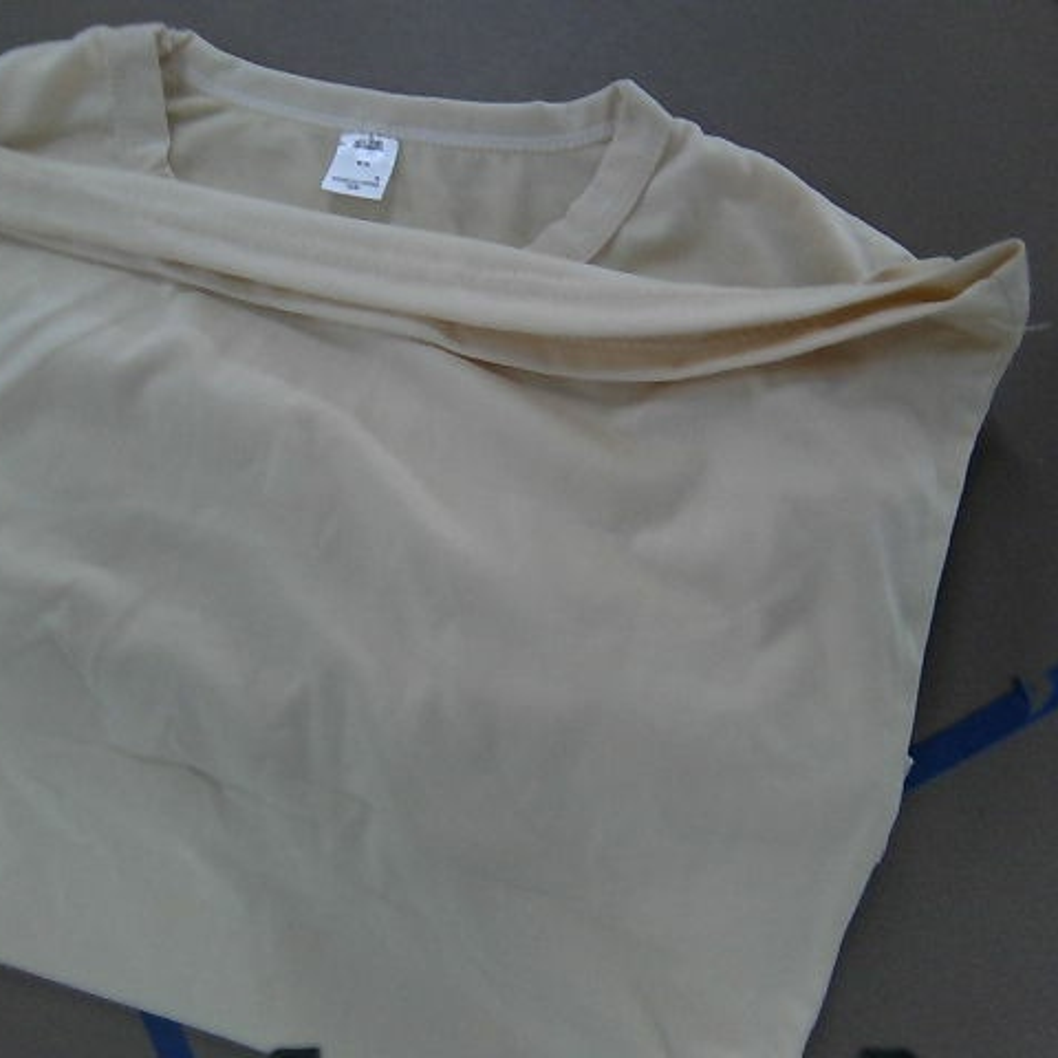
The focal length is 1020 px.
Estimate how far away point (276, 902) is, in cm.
30.0
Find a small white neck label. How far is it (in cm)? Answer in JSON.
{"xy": [366, 155], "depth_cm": 34.0}
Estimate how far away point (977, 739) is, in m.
0.287
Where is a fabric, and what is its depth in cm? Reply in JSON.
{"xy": [360, 627], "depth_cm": 31.4}
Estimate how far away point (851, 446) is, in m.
0.297
